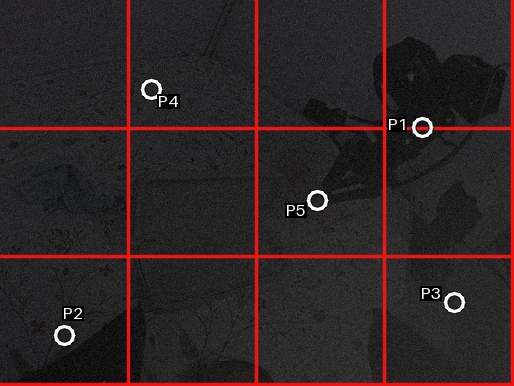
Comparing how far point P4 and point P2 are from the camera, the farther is point P4.
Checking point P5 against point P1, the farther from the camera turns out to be point P5.
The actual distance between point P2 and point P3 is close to 60.3 cm.
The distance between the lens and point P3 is 41.1 cm.
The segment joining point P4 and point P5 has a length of 36.6 cm.
